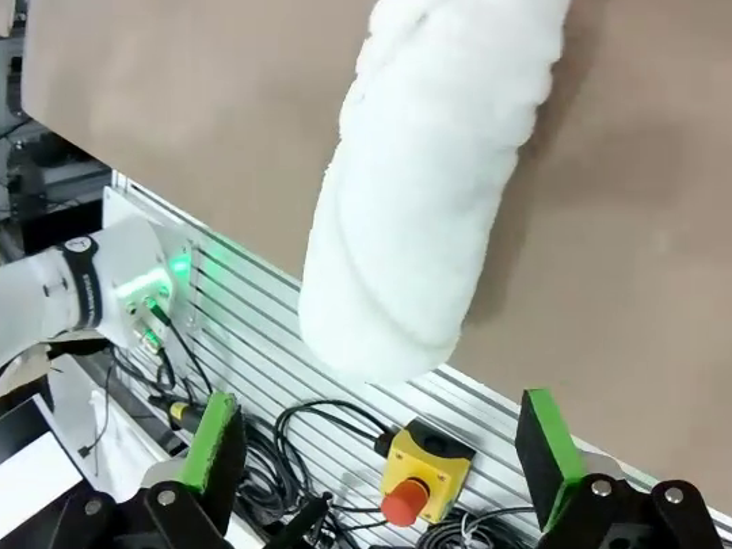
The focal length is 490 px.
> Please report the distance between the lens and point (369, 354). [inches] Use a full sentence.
Point (369, 354) has a depth from the camera of 8.8 in.
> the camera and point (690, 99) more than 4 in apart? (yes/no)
yes
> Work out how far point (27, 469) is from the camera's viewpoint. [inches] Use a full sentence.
In camera coordinates, point (27, 469) has a depth of 30.4 in.
